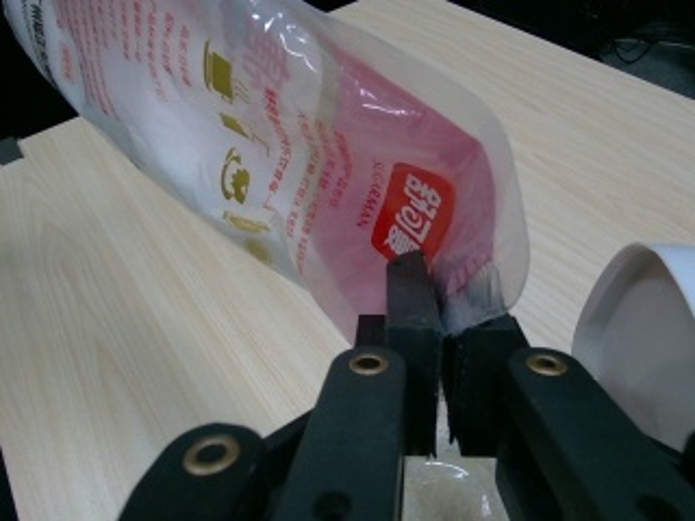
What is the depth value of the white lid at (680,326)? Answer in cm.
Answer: 10.6cm
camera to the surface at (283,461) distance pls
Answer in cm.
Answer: 6.6cm
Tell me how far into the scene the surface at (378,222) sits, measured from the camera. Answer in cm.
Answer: 12.8cm
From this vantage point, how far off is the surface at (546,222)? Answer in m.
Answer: 0.344m
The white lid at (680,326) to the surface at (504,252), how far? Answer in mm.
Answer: 56mm
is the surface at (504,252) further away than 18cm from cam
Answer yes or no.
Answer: no
